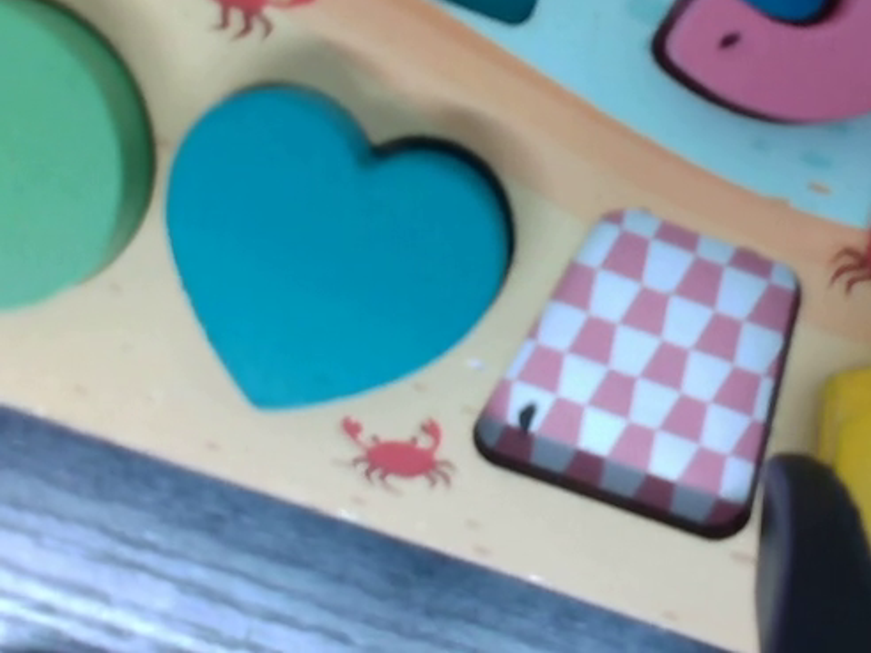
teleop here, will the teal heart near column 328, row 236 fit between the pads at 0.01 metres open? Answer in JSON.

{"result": false}

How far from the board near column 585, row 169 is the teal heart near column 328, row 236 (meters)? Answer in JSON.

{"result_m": 0.023}

